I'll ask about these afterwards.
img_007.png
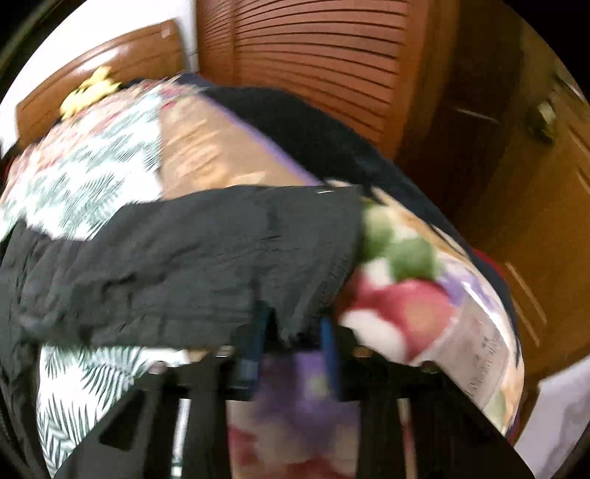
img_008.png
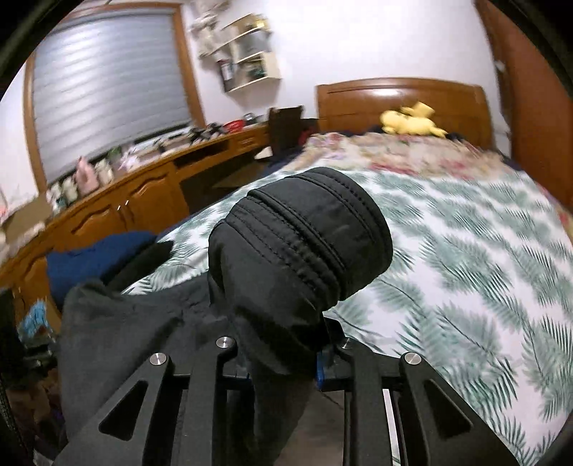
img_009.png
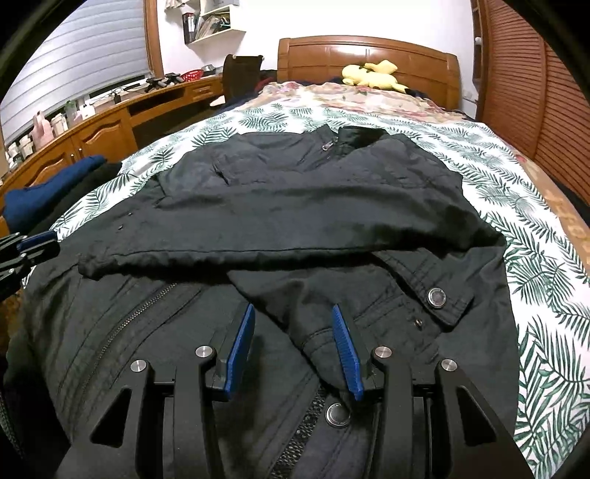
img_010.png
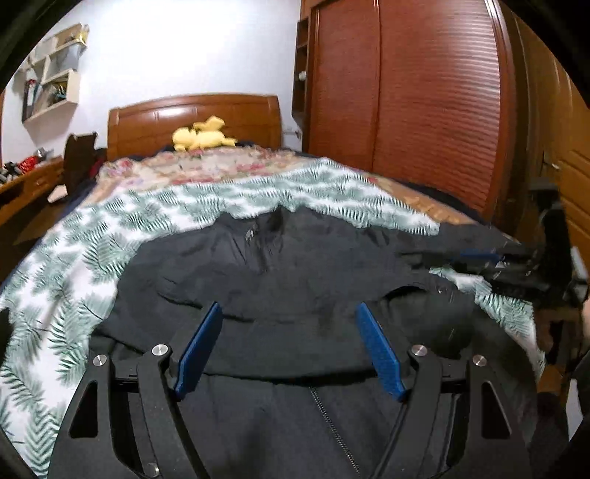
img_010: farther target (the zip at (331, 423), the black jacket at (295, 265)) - The black jacket.
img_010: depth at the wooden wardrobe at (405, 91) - 29.0 in.
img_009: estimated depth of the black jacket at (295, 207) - 7.7 in.
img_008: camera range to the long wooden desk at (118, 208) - 34.5 in.
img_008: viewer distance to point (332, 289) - 3.4 in.
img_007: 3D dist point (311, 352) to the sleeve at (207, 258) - 3.3 in.
